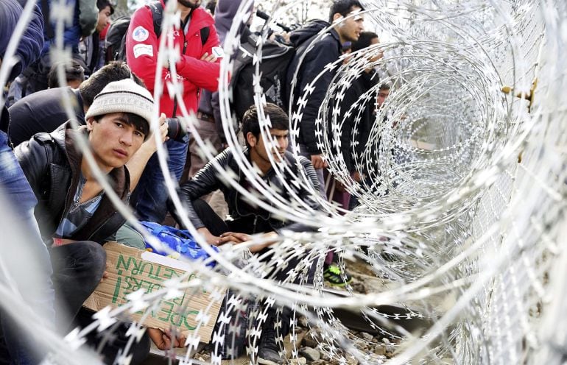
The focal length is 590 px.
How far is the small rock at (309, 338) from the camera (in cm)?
412.9
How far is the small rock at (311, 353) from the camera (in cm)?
393.9
